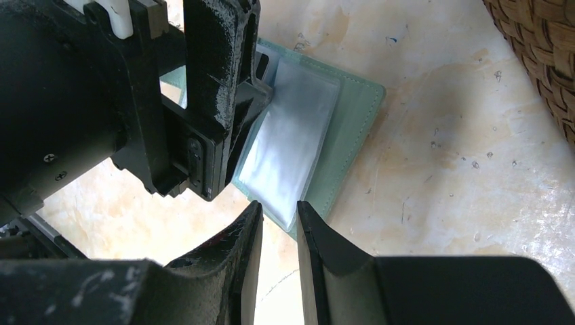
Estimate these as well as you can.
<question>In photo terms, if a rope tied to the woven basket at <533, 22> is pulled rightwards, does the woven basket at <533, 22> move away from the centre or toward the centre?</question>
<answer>away from the centre</answer>
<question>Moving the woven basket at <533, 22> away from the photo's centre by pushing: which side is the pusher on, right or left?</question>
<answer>left</answer>
